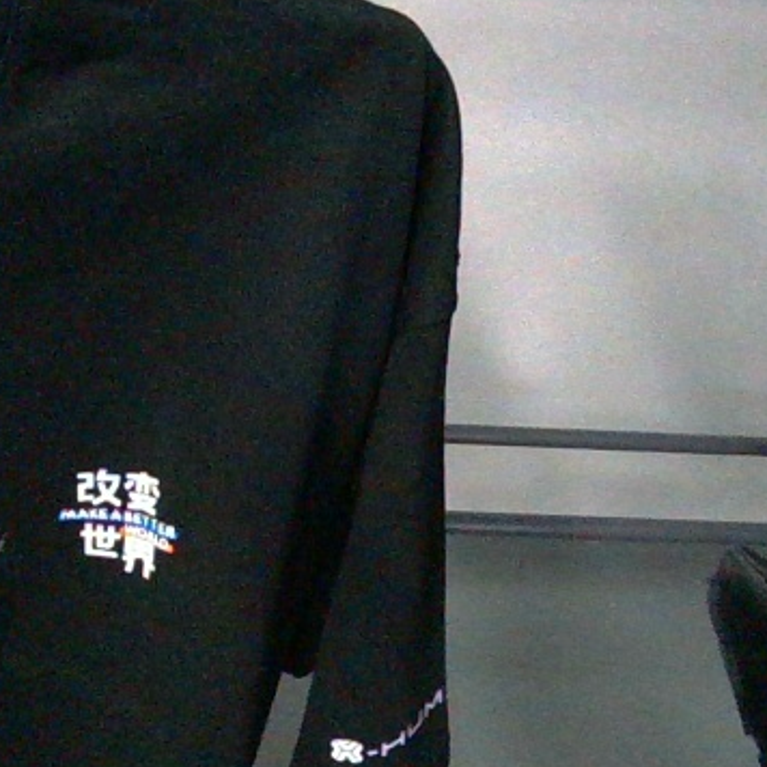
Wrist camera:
Tell me the sideways distance I'd have to cover to line up with the black T-shirt near x=20, y=352. [centimetres] No need to be exact. Tell me briefly.
Answer:
Around 10 cm to the left.
How far is the black T-shirt near x=20, y=352 from me, looking through this camera, in centimetres? No need to be exact. Tell me briefly.
Answer:
Depth: 29 cm.
